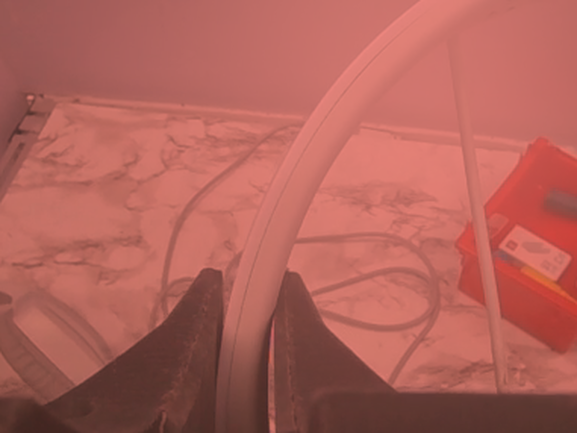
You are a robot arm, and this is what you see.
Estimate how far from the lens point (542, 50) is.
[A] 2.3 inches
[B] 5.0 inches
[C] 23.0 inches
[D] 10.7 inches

[C] 23.0 inches

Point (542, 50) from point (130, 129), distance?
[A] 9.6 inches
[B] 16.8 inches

[B] 16.8 inches

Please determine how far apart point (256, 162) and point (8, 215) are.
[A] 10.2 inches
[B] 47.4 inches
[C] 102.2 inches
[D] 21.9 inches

[A] 10.2 inches

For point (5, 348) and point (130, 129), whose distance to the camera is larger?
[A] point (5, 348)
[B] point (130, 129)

[B] point (130, 129)

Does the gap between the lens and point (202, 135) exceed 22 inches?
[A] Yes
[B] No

[A] Yes

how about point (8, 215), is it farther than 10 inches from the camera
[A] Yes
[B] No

[A] Yes

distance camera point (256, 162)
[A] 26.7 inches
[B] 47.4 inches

[A] 26.7 inches

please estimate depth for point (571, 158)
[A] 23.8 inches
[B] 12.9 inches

[A] 23.8 inches

